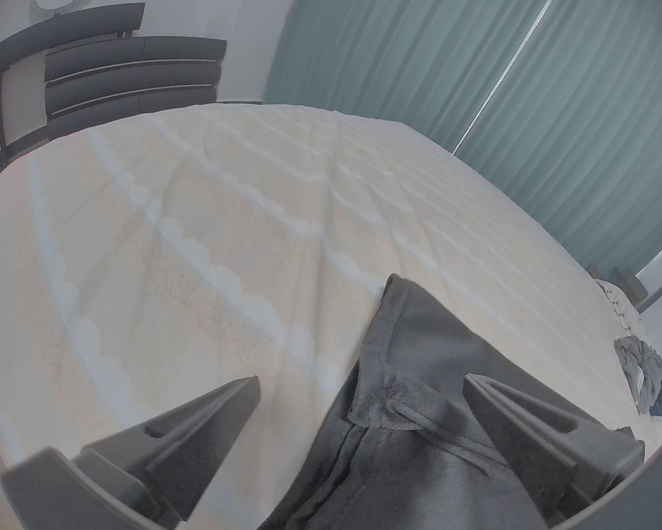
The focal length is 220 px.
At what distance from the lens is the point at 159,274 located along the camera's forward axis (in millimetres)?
113

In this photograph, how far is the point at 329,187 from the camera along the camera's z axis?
23.2 cm

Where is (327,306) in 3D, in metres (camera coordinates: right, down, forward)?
(-0.002, 0.025, 0.139)

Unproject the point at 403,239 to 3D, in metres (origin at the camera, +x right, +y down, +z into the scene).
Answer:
(0.073, -0.026, 0.221)

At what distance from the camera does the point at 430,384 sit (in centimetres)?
11.8

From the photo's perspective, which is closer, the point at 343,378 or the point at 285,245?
the point at 343,378

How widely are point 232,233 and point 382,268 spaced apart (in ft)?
0.39

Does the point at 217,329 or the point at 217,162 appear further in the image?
the point at 217,162

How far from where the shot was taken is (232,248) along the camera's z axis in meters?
0.14

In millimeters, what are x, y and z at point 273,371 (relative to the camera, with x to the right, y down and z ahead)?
(-29, 51, 102)

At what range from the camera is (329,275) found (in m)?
0.16

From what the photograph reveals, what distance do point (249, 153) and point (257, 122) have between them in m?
0.12

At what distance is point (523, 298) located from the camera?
0.24 metres

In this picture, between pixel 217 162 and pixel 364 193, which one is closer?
pixel 217 162

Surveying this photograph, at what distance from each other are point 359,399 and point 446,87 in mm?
1618

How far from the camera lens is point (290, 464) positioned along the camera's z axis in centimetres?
7.6

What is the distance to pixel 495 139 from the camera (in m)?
1.02

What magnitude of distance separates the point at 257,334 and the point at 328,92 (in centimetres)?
186.7

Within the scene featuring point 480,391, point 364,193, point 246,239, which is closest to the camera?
point 480,391

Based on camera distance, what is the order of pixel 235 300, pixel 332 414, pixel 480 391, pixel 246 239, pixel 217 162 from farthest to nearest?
1. pixel 217 162
2. pixel 246 239
3. pixel 235 300
4. pixel 332 414
5. pixel 480 391

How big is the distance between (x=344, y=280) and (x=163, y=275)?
11.5 centimetres

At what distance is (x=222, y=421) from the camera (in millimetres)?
65

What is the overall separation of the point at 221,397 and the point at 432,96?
5.374 feet
